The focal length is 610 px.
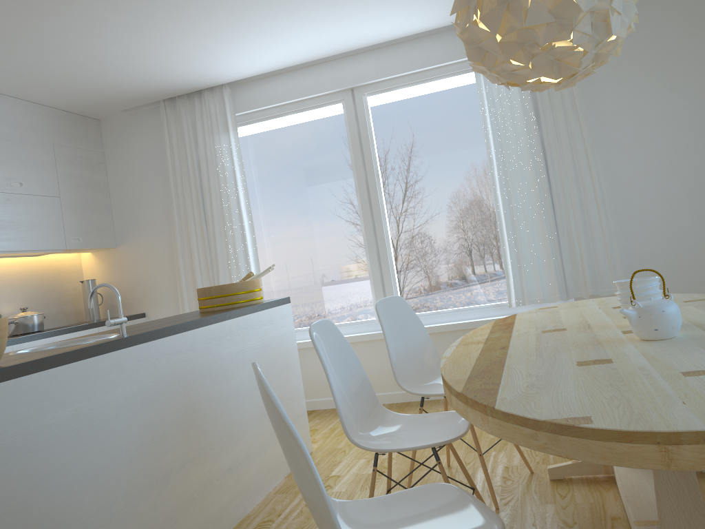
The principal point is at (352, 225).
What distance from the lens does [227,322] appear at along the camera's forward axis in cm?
300

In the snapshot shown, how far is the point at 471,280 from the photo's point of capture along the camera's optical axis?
15.0 feet

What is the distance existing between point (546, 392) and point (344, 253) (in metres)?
3.49

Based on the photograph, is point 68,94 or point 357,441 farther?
point 68,94

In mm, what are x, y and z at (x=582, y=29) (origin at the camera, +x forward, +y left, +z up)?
(1916, -722, 618)

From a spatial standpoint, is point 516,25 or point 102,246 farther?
point 102,246

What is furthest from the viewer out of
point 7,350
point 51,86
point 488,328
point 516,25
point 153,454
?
point 51,86

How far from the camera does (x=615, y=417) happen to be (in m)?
1.15

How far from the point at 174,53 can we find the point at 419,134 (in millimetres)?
1877

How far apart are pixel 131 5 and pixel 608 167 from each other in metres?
3.22

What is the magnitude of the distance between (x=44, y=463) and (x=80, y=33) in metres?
2.71

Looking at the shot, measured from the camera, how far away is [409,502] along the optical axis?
5.14ft

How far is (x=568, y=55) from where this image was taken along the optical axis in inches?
77.7

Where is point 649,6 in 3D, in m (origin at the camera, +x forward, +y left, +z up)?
(4.16, -2.03, 1.50)

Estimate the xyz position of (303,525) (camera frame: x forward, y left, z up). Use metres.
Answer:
(2.65, 0.21, -1.30)

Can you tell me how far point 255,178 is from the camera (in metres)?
5.10

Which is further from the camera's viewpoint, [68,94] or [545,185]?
[68,94]

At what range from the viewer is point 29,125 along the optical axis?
4645 mm

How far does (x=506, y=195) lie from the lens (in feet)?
14.3

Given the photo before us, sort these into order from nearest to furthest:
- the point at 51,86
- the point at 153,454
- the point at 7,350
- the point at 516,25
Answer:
the point at 516,25 → the point at 153,454 → the point at 7,350 → the point at 51,86

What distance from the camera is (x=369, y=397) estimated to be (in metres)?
2.38

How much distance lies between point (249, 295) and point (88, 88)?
90.1 inches

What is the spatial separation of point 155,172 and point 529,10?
159 inches
